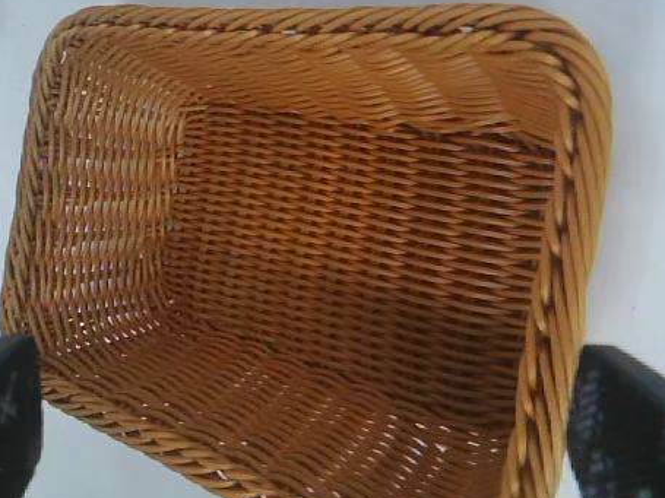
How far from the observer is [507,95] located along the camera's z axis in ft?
0.89

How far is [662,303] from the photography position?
28.5cm

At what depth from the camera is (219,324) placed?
39.0cm

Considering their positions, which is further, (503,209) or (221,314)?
(221,314)

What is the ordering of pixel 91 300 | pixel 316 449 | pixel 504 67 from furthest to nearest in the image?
pixel 91 300, pixel 316 449, pixel 504 67

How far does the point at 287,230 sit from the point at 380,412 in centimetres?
9.6

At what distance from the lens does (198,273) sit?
39.8 cm

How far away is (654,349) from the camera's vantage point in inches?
11.33

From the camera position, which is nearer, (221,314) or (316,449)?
(316,449)

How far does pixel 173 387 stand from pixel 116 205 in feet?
0.34

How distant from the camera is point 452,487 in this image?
0.29m

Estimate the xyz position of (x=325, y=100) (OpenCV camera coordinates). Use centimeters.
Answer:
(-0.3, -6.6, 33.0)

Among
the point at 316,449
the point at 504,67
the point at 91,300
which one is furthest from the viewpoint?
the point at 91,300

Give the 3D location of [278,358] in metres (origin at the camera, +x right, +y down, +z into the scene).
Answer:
(-0.026, 0.053, 0.370)

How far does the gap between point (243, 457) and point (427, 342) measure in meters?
0.09

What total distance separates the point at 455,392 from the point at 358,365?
47 millimetres

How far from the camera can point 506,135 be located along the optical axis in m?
0.31

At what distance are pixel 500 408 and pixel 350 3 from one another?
0.19m

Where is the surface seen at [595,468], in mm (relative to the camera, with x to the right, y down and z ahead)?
(39, 33, 118)

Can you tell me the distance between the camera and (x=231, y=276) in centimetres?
38.6

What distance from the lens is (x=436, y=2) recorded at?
12.92 inches

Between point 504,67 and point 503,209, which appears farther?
point 503,209

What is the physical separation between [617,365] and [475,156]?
0.21 meters
